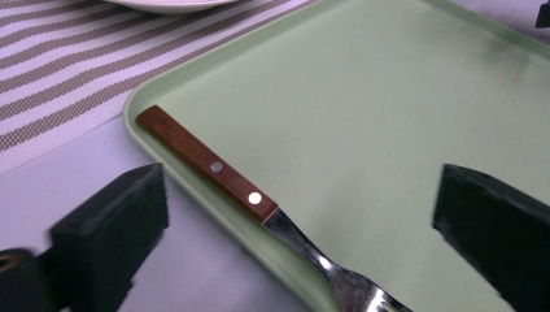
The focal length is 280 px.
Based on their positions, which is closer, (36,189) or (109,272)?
(109,272)

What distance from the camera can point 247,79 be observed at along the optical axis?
0.700ft

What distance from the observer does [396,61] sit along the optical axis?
262 millimetres

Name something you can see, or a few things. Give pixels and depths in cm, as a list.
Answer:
- fork (260, 208): 14.6 cm

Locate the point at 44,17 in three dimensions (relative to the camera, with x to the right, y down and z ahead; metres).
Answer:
(-0.183, -0.110, 0.222)

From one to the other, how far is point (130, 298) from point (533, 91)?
0.36 meters

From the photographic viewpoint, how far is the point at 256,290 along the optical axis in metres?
0.13

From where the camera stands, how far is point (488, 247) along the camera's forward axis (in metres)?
0.07

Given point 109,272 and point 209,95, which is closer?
point 109,272

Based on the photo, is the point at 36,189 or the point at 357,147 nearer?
the point at 36,189

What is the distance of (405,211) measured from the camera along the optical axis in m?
0.17

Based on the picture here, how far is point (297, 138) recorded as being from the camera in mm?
188

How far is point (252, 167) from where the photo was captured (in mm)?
169

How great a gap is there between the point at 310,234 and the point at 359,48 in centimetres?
19.3

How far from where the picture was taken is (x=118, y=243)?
0.06 m

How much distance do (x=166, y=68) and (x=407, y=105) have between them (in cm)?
19.1

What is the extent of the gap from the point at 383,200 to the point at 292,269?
71mm

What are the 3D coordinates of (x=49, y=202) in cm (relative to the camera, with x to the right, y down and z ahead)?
(-11.3, 2.3, 14.0)
